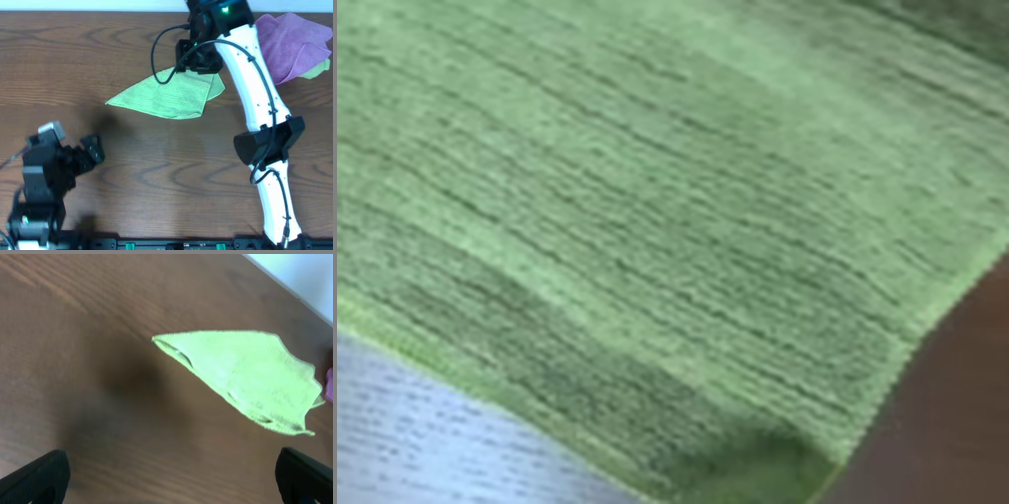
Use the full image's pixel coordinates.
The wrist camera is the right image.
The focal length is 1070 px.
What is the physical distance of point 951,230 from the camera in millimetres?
241

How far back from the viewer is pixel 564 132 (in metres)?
0.248

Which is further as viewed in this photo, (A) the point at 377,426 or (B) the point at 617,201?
(A) the point at 377,426

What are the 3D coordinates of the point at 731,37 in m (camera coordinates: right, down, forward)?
(0.011, -0.045, 0.231)

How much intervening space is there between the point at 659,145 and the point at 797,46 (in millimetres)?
38

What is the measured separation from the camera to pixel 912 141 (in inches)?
9.26

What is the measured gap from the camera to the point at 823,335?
25.2 centimetres

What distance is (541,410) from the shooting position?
0.261 metres

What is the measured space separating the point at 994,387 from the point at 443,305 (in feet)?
0.441

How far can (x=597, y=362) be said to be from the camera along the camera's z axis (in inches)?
10.26

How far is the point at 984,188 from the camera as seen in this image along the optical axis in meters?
0.236

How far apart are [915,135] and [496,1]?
0.094m

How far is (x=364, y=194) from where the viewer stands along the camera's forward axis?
0.864ft

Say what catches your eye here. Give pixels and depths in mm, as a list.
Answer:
- lime-green cloth (680,70): 239 mm

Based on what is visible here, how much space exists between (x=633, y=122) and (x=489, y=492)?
0.115 m

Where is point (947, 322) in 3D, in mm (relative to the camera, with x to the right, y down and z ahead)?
(63, 17, 267)

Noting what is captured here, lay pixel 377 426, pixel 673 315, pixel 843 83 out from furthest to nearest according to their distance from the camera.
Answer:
pixel 377 426 > pixel 673 315 > pixel 843 83
